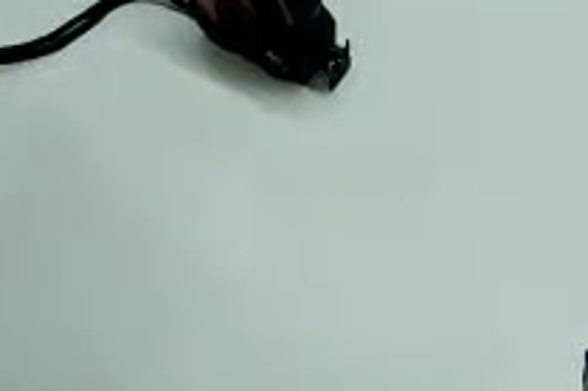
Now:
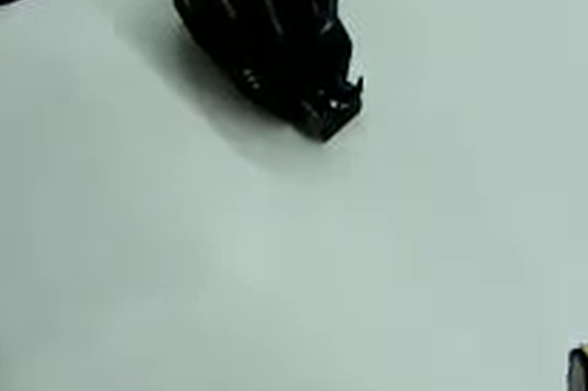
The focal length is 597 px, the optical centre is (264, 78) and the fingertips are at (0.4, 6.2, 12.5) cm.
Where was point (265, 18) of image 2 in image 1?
[279, 12]
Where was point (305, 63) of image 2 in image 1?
[306, 40]
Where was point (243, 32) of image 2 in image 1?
[262, 27]
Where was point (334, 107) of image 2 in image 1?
[333, 65]
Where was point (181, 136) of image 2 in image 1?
[223, 116]
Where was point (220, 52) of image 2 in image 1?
[243, 46]
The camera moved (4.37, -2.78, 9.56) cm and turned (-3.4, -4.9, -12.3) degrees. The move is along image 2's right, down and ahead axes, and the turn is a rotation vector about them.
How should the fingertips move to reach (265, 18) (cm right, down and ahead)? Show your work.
In image 1: (279, 12)
Lens distortion: small
Corrected for the turn = (279, 12) rotated by (3.4, 4.9, 12.3) degrees = (348, -14)
Disparity in x = 348 − 265 = 83 px
Pixels from centre = 348 − 264 = 84 px
Depth = (focal length × move right − pixels from centre × move ahead) ÷ disparity = (597 × 4.37 − 84 × 9.56) ÷ 83 = (2608.89 − 803.04) ÷ 83 = 1805.85 ÷ 83 = 21.8 cm
Right of the camera = (x − centre x) × depth ÷ focal length = (265 − 264) × 21.8 ÷ 597 = 0.0 cm
Down from the camera = (y − centre y) × depth ÷ focal length = (18 − 78) × 21.8 ÷ 597 = -2.2 cm
From the fingertips = (right, down, depth) − fingertips = (0.0, -2.2, 21.8) − (0.4, 6.2, 12.5) = (-0.4, -8.4, 9.3) cm
Between the fingers? no
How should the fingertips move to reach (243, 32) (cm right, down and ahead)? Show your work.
In image 1: (262, 27)
Lens distortion: small
Corrected for the turn = (262, 27) rotated by (3.4, 4.9, 12.3) degrees = (328, -3)
Disparity in x = 328 − 243 = 85 px
Pixels from centre = 328 − 264 = 64 px
Depth = (focal length × move right − pixels from centre × move ahead) ÷ disparity = (597 × 4.37 − 64 × 9.56) ÷ 85 = (2608.89 − 611.84) ÷ 85 = 1997.05 ÷ 85 = 23.5 cm
Right of the camera = (x − centre x) × depth ÷ focal length = (243 − 264) × 23.5 ÷ 597 = -0.8 cm
Down from the camera = (y − centre y) × depth ÷ focal length = (32 − 78) × 23.5 ÷ 597 = -1.8 cm
From the fingertips = (right, down, depth) − fingertips = (-0.8, -1.8, 23.5) − (0.4, 6.2, 12.5) = (-1.2, -8.0, 11.0) cm
Between the fingers? no
